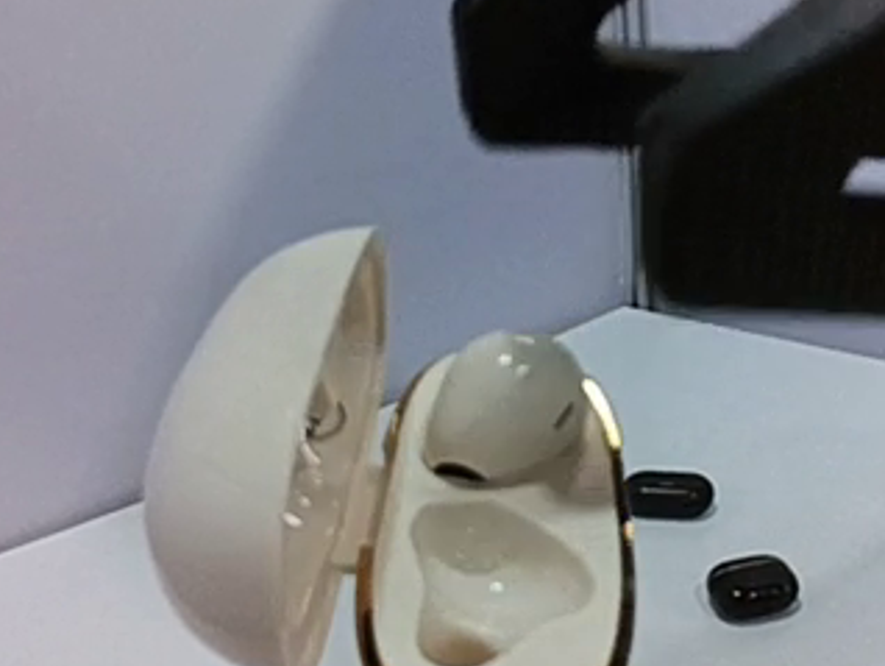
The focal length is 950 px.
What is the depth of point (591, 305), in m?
1.10
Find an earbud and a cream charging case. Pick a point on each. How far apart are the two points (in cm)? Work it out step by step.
Earbud: pixel (505, 424), depth ≈ 8.4 cm
Cream charging case: pixel (493, 592), depth ≈ 7.3 cm
Offset across the image ≈ 1.2 cm
Depth offset = 8.4 - 7.3 = 1.1 cm
Distance = √(offset across the image² + depth offset²) = √(1.2² + 1.1²) = 1.6 cm
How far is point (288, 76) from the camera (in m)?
0.77
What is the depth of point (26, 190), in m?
0.62
